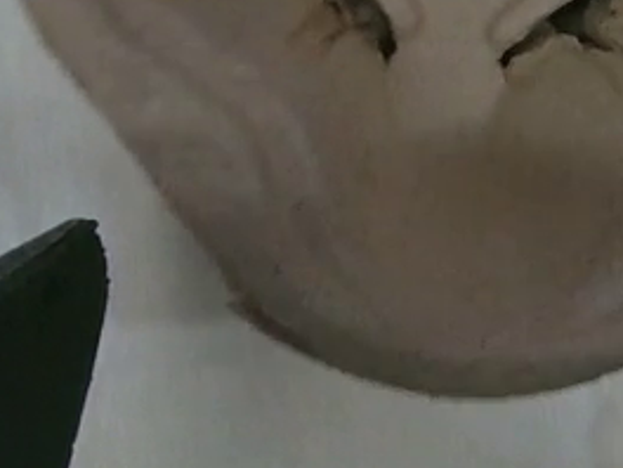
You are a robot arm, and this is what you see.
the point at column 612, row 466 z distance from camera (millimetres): 192
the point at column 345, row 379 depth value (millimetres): 187
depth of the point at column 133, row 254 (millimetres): 180
